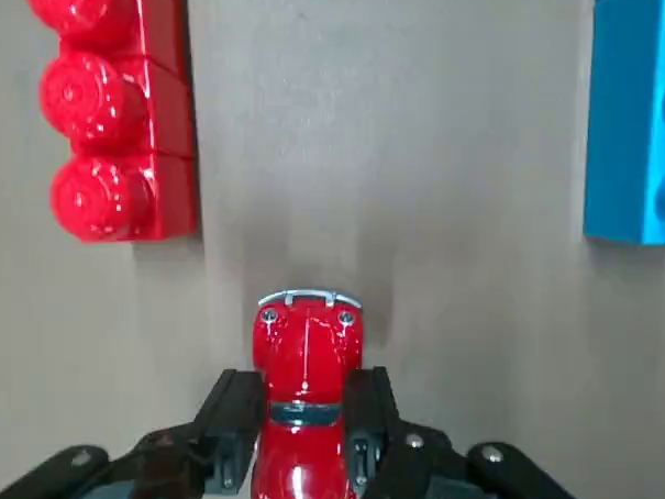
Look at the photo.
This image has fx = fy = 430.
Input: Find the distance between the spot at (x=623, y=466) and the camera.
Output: 19.4 cm
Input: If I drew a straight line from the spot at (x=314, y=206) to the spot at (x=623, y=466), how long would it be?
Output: 18.6 cm
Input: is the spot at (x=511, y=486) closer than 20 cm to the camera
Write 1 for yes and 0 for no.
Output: 1
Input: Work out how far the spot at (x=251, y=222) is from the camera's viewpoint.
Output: 18.5 cm
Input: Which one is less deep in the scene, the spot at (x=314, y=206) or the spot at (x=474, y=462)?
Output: the spot at (x=474, y=462)
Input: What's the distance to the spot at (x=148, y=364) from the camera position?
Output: 19.3 cm
